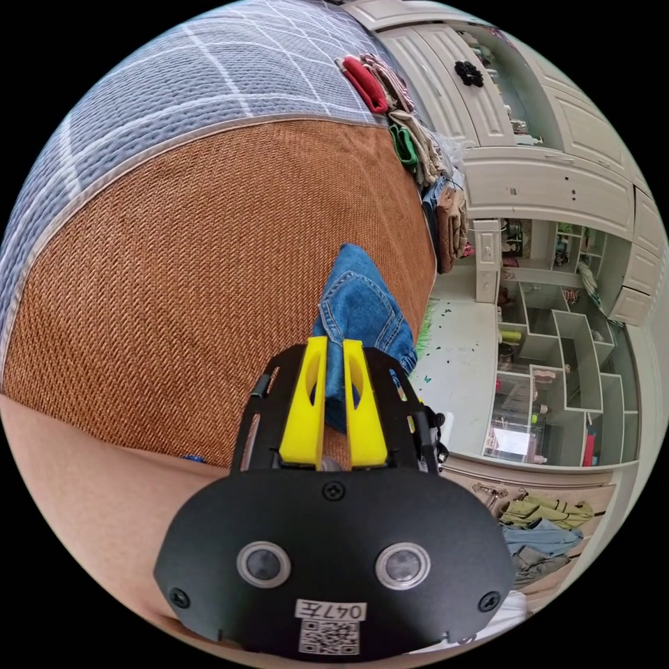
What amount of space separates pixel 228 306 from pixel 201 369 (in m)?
0.07

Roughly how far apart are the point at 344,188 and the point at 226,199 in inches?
9.42

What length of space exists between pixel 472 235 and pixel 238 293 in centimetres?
182.4

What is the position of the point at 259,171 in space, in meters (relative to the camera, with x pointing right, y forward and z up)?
(-0.091, 0.170, 0.199)

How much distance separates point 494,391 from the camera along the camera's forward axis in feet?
4.18

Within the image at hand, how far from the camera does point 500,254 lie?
1228 millimetres

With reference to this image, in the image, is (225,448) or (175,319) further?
(225,448)

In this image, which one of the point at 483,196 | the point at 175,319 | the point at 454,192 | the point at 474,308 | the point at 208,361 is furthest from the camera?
the point at 474,308

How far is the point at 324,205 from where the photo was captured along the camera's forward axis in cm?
26.5

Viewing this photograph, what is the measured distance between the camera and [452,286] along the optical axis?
2132mm

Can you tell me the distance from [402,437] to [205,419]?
183 mm

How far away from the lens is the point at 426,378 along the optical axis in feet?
5.47

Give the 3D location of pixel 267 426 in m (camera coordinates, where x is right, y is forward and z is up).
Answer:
(-0.027, 0.069, -0.034)

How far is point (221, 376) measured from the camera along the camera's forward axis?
171 mm

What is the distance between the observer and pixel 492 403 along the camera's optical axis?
1.24 metres

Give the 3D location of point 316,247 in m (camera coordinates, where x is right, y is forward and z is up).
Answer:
(-0.029, 0.263, 0.132)

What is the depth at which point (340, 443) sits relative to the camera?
32.5 cm

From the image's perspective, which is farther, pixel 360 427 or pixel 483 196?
pixel 483 196

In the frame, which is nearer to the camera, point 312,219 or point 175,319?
point 175,319

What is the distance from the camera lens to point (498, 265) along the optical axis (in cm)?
131.5

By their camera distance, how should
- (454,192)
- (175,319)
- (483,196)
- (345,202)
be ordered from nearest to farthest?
(175,319), (345,202), (454,192), (483,196)

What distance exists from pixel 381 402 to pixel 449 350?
1.96 metres

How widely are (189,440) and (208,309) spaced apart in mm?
130
